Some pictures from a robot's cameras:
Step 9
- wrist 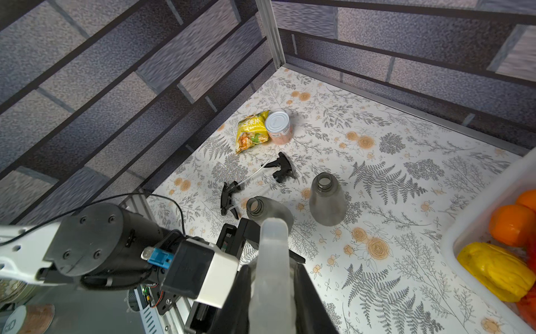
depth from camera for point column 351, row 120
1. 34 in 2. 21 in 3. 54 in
2
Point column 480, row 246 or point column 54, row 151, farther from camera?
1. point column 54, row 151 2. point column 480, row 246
1
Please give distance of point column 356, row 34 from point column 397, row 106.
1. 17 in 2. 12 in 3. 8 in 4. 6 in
3
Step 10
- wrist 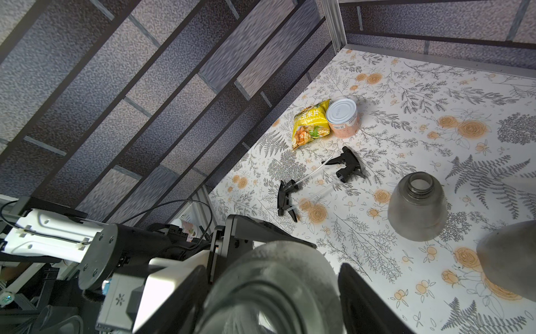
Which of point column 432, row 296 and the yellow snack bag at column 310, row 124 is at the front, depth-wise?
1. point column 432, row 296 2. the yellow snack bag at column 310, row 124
1
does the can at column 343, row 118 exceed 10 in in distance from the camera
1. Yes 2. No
1
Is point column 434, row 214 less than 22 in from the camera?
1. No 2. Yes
2
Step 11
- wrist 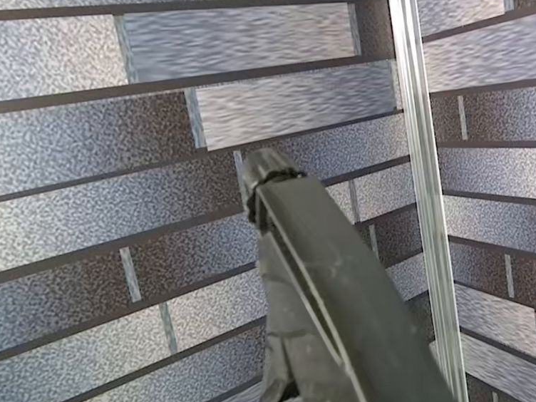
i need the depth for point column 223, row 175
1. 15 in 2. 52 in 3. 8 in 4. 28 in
4
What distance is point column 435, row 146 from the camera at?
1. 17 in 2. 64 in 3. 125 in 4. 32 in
4
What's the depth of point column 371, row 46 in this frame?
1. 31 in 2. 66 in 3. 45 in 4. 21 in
1
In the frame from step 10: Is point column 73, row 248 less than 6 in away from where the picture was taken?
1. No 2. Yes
1
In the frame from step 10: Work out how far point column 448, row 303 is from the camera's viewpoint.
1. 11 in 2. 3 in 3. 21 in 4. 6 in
1
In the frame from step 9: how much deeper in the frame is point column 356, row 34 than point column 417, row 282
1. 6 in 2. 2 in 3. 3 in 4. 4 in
1
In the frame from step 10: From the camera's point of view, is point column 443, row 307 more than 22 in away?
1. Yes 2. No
2
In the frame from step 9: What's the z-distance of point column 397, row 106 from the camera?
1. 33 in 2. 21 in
2
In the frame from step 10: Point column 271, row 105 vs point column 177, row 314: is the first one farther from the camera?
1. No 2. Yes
2
